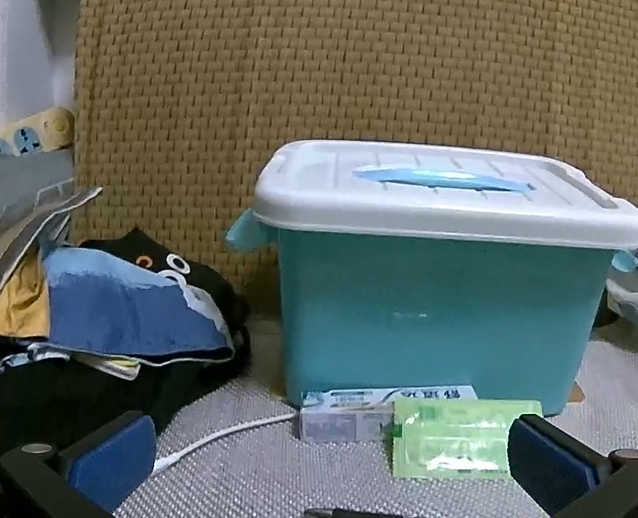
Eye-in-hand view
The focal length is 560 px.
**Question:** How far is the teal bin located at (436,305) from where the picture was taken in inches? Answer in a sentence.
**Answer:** The z-distance from the camera to the teal bin located at (436,305) is 14.1 inches.

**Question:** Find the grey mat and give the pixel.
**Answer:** (264,500)

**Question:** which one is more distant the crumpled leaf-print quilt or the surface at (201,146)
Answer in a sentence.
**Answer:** This photo doesn't show any crumpled leaf-print quilt.

